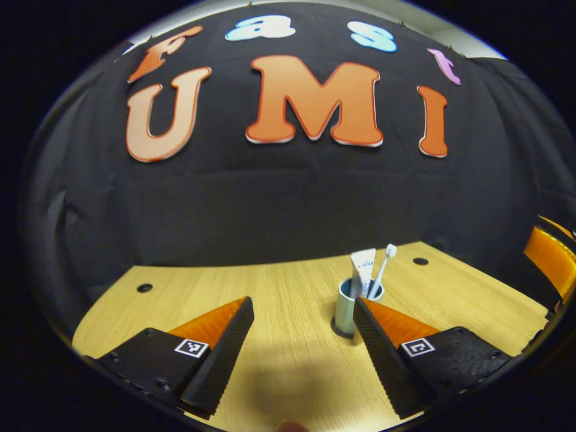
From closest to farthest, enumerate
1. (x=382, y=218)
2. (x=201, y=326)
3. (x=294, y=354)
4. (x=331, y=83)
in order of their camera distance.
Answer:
(x=201, y=326) → (x=294, y=354) → (x=331, y=83) → (x=382, y=218)

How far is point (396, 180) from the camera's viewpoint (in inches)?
20.81

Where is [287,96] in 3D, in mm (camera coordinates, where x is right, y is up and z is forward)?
(-7, 327, 378)

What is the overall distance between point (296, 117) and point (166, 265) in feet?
2.076

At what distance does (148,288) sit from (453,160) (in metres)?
1.195

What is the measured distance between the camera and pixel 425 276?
44.3cm

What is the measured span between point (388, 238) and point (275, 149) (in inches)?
19.84

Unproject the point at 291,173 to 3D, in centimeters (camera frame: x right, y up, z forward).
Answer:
(0.8, 12.0, 46.9)

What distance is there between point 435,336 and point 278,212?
467 mm

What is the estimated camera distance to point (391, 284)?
0.417 m

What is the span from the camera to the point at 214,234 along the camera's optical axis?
50.3cm

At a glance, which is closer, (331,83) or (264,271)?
(331,83)

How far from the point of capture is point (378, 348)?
0.244 feet

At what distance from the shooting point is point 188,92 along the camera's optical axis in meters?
0.328

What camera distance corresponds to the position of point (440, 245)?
2.227 ft

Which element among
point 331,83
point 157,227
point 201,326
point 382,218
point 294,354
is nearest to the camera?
point 201,326

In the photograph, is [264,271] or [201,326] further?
[264,271]

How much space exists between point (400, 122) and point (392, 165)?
0.169 m

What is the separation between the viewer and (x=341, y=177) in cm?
49.6

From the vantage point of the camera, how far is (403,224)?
1.945 feet

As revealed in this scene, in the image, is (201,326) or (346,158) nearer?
(201,326)

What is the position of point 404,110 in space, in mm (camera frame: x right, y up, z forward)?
(363, 388, 436)

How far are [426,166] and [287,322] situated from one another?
2.249ft
